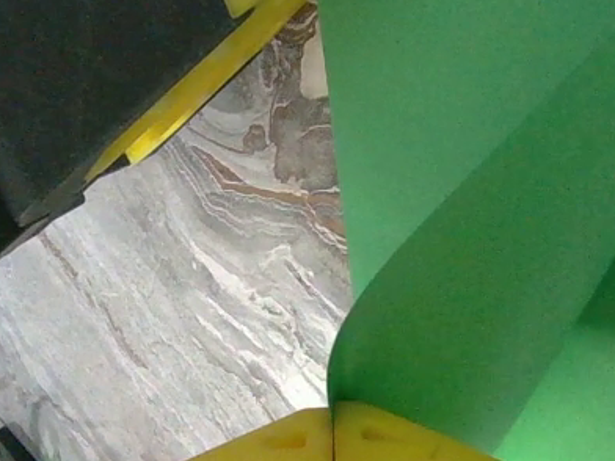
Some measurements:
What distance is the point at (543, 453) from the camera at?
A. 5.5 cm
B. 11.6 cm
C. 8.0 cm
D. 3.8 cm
B
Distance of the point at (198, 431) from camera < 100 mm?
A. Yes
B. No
B
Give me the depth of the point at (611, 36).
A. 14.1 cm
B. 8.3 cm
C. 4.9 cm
B
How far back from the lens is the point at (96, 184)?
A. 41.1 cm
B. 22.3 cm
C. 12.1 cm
B
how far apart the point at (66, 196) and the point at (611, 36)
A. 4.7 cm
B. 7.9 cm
B
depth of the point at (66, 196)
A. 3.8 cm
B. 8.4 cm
B
